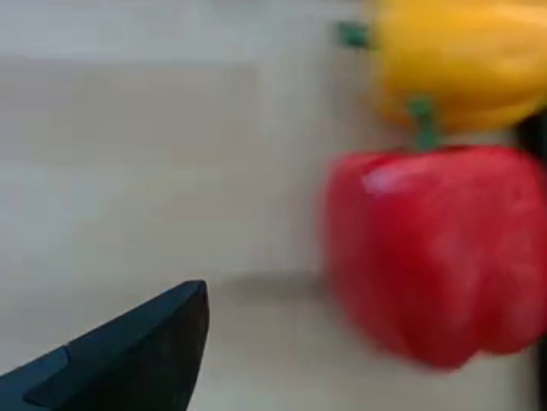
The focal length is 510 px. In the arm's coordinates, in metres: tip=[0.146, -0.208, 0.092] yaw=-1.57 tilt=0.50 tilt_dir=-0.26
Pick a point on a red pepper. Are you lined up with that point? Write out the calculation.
Red pepper: pixel (441, 249)
Where the gripper would land: (342, 301)
Offset right in the image ≈ 0.024 m
Offset up in the image ≈ 0.017 m
Image right, in the arm's axes = (cos(yaw), sin(yaw)) = (cos(-1.57), sin(-1.57)) = (0.001, -1.000)
Image up, in the arm's axes = (-sin(yaw), cos(yaw)) = (1.000, 0.001)
Move = offset right × image right + offset up × image up = 0.024 × (0.001, -1.000) + 0.017 × (1.000, 0.001) = (0.017, -0.024) m
New position = tip + move = (0.146, -0.208) + (0.017, -0.024) = (0.163, -0.232) m
Length of the move = √(0.017² + (-0.024)²) = 0.029 m
Lined up (within 0.02 m)? 0.029 ≥ 0.02, so no
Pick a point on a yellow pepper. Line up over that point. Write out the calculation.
Yellow pepper: pixel (474, 30)
Where the gripper would land: (342, 301)
Offset right in the image ≈ 0.037 m
Offset up in the image ≈ 0.089 m
Image right, in the arm's axes = (cos(yaw), sin(yaw)) = (cos(-1.57), sin(-1.57)) = (0.001, -1.000)
Image up, in the arm's axes = (-sin(yaw), cos(yaw)) = (1.000, 0.001)
Move = offset right × image right + offset up × image up = 0.037 × (0.001, -1.000) + 0.089 × (1.000, 0.001) = (0.089, -0.037) m
New position = tip + move = (0.146, -0.208) + (0.089, -0.037) = (0.235, -0.245) m
Length of the move = √(0.089² + (-0.037)²) = 0.096 m
Lined up before moving (within 0.02 m)? 0.096 ≥ 0.02, so no
